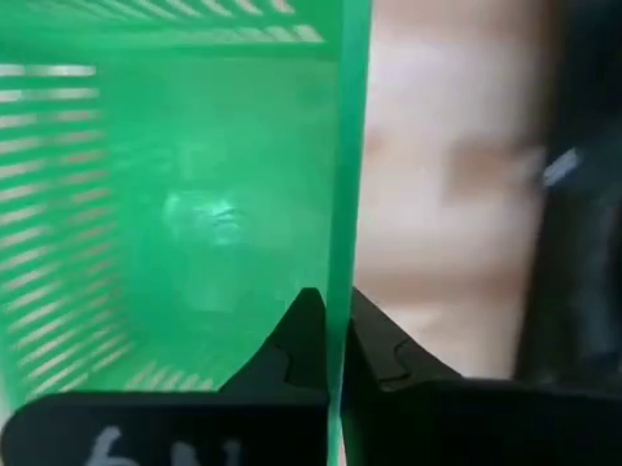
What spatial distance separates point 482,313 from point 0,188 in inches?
10.13

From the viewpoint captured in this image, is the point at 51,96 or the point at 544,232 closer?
the point at 51,96

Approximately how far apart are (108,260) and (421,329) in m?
0.177

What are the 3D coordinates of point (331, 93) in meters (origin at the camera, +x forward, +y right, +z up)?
(0.197, 0.009, 0.065)

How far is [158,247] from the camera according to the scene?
19.3 cm

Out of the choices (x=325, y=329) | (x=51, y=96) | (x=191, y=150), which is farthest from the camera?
(x=191, y=150)

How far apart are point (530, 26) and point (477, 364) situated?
201 mm

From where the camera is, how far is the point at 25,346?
5.68 inches

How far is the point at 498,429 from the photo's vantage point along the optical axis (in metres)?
0.037

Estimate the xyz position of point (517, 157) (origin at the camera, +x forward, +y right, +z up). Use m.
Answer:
(0.255, 0.120, 0.044)

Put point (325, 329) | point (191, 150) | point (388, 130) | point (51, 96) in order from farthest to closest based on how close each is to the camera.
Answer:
1. point (388, 130)
2. point (191, 150)
3. point (51, 96)
4. point (325, 329)

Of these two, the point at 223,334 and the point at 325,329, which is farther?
the point at 223,334

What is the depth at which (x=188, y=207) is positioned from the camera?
192mm

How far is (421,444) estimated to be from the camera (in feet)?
0.157

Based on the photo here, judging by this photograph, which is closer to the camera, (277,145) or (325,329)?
(325,329)

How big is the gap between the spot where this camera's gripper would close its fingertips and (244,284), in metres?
0.102

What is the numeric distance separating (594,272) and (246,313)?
0.206m

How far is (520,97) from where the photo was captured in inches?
9.79

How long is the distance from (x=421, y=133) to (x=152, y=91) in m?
0.139

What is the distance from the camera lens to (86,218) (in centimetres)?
17.0

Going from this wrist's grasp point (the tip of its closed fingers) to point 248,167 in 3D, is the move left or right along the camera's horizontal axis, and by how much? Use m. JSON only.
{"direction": "left", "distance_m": 0.031}

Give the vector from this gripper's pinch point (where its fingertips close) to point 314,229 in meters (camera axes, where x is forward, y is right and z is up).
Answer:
(0.098, -0.001, 0.021)

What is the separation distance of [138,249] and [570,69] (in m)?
0.242

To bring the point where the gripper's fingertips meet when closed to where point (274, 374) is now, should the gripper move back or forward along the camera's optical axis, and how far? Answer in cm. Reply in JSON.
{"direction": "back", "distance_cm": 4.7}

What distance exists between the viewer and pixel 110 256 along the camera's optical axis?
0.605 feet

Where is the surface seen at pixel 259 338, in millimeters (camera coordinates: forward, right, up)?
(213, -27, -54)

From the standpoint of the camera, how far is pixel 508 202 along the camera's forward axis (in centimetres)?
25.9
